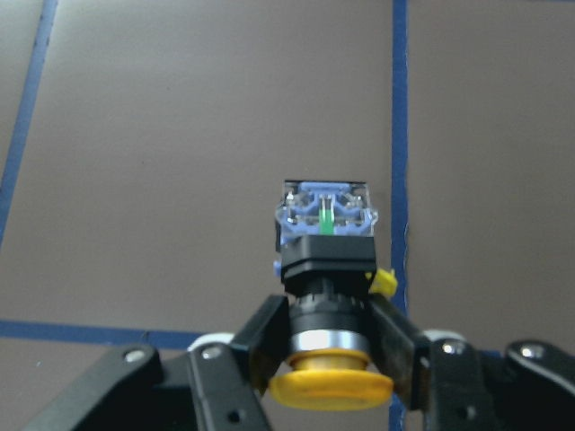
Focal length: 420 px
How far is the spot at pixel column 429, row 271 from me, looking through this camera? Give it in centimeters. Approximately 23.2 cm.
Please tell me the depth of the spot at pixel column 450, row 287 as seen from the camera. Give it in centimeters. Approximately 23.0 cm.
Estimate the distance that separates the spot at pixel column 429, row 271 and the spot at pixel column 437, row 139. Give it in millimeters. Approximately 80 mm.
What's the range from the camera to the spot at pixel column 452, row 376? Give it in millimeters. Approximately 97 mm.
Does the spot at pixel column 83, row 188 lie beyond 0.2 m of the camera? Yes.
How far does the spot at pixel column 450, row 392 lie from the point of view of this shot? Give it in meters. Approximately 0.086 m.
